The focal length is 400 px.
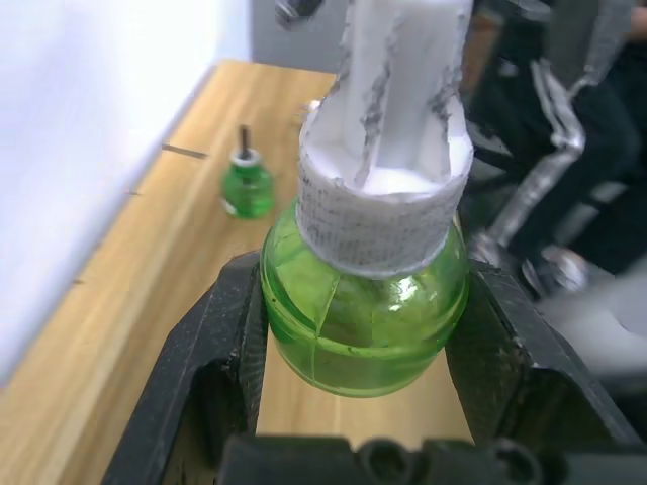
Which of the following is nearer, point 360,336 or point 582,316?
point 360,336

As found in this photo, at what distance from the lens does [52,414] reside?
8.58 inches

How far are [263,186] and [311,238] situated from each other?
0.268 meters

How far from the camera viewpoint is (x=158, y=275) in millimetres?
283

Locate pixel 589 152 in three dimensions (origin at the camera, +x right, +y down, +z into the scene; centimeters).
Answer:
(57.8, -18.9, 85.2)

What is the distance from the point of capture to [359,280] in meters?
0.064

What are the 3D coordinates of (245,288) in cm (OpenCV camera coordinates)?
(-1.4, 0.9, 7.2)

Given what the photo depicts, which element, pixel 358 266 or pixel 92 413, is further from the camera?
pixel 92 413

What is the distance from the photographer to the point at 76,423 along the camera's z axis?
0.215 meters

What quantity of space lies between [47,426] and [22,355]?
6.2 cm

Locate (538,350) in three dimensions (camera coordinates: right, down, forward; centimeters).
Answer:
(3.3, 1.7, 6.1)

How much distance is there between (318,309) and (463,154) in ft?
0.110

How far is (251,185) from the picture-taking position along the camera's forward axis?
0.317 metres

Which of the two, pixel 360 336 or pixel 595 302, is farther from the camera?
pixel 595 302

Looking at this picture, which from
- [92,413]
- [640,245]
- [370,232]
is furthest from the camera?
[640,245]

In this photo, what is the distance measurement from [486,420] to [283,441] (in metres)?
0.037

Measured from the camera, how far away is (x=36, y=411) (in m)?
0.219

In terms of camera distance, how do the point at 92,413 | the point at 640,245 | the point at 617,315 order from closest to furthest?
the point at 92,413, the point at 617,315, the point at 640,245

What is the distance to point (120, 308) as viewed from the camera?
264 mm

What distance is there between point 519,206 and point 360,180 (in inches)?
39.89

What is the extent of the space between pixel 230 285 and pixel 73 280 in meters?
0.278

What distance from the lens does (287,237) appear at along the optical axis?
0.071 metres

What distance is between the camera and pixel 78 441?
20.8 centimetres
